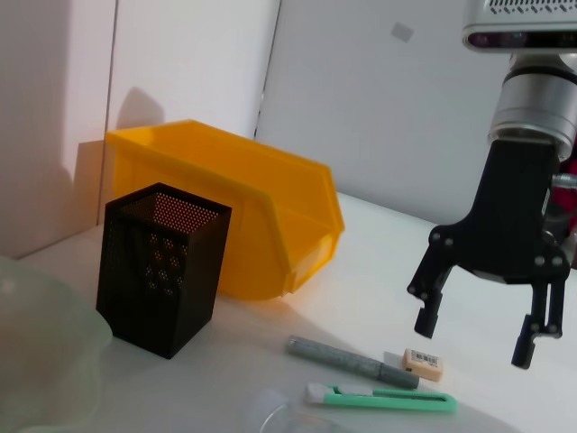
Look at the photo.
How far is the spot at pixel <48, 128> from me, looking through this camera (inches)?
The spot at pixel <48, 128> sits about 18.8 inches away.
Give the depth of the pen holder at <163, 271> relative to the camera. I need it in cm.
40.4 centimeters.
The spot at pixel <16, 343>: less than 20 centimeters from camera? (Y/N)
N
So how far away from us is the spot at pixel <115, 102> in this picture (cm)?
The depth is 54.9 centimeters.
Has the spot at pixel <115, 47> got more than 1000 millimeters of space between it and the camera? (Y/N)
N
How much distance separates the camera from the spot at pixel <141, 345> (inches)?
Looks like 16.9 inches.
